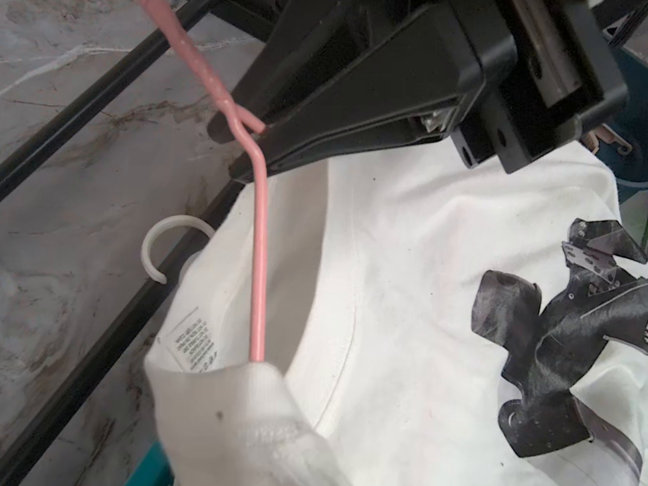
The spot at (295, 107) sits 14 centimeters from the camera.
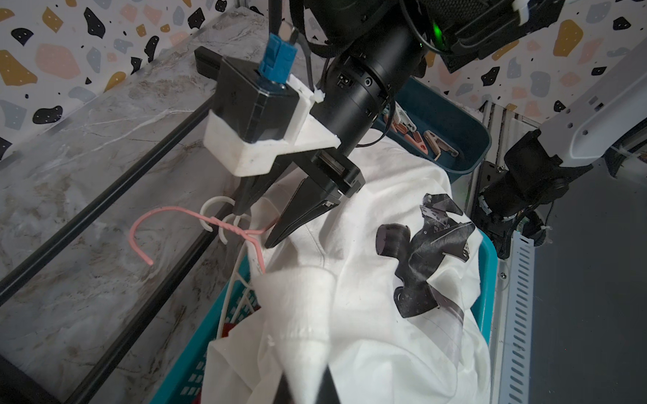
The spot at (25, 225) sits 33 centimeters from the camera.
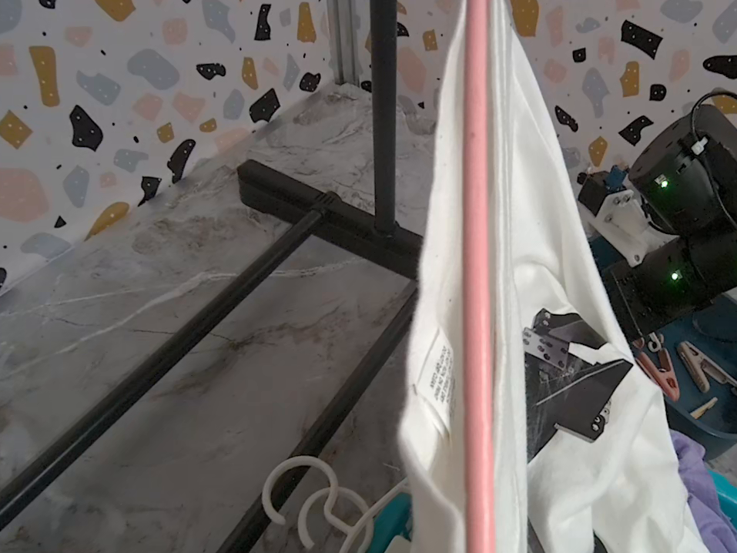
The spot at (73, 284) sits 60 centimeters from the camera.
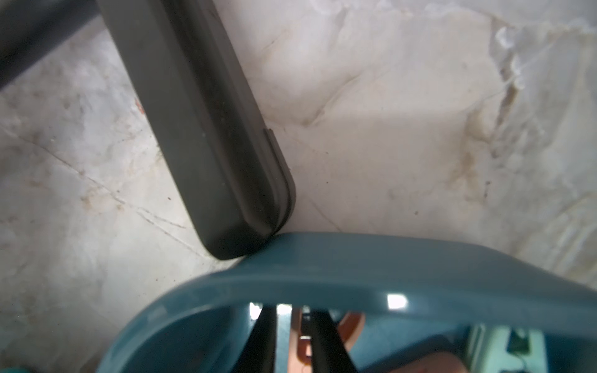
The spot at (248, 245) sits 7 centimeters from the camera.
